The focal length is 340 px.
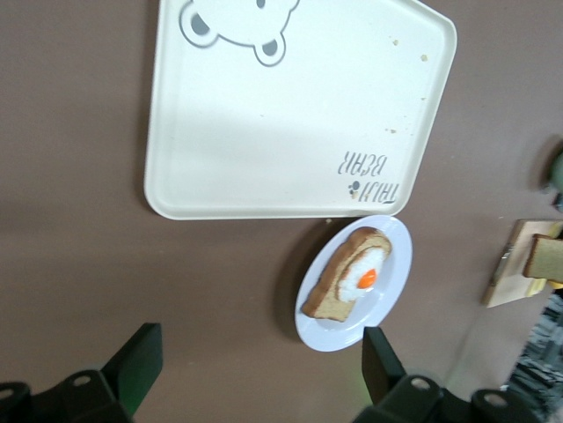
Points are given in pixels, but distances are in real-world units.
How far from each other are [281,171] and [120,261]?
18.7 cm

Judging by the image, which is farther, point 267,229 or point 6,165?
point 267,229

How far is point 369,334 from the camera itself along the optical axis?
140mm

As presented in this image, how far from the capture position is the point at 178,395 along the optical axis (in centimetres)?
41.8

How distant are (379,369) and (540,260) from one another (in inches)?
34.73

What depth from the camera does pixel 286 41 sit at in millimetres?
330

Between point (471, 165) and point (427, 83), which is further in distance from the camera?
point (471, 165)

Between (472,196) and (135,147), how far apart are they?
0.595m

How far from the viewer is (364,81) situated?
399 mm

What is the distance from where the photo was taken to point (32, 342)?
0.994 ft

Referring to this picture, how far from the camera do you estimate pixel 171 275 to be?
35.5 cm

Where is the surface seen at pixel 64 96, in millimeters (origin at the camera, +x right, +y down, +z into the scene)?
(-165, -89, 254)

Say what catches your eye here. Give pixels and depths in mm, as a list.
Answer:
- plate (396, 264): 524 mm

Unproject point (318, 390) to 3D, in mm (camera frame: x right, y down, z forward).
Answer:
(60, 304, 588)

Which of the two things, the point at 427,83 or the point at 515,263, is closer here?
the point at 427,83

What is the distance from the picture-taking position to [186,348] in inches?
15.72

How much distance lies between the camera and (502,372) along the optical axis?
1209 millimetres

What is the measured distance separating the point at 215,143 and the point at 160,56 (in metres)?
0.086
